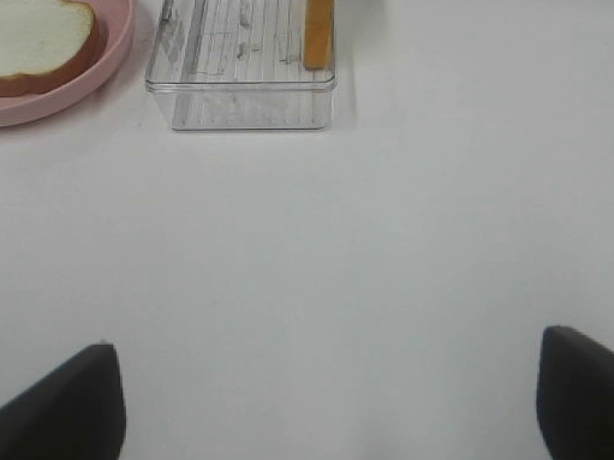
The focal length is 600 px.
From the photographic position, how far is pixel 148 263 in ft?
1.273

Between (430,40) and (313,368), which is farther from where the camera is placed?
(430,40)

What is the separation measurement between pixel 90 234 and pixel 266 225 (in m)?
0.115

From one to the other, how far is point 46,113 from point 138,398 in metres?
0.234

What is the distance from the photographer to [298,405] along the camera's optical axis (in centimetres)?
33.3

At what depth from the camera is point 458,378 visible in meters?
0.338

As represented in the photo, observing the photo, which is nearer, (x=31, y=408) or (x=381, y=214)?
(x=31, y=408)

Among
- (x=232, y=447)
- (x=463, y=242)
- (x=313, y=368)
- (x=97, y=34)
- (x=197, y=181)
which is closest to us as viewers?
(x=232, y=447)

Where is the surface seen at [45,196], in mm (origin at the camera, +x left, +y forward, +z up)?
(180, 422, 23)

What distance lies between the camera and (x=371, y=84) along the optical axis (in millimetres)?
477

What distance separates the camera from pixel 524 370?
0.340 meters

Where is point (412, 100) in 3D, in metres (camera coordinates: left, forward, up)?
(-0.083, 0.466, 0.101)

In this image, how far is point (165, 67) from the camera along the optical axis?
0.447 meters

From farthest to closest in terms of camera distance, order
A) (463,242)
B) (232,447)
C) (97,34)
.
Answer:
(97,34) > (463,242) > (232,447)

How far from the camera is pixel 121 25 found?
0.508 metres

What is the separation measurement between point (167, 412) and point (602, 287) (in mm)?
268

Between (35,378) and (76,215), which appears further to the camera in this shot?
(76,215)

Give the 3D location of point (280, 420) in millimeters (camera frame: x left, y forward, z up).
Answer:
(14, 329, -103)

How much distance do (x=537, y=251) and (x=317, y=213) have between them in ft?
0.475

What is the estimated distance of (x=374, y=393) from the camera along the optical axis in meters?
0.335

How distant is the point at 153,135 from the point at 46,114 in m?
0.079

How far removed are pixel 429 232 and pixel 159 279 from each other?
177mm

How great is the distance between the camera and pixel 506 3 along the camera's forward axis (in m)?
0.532
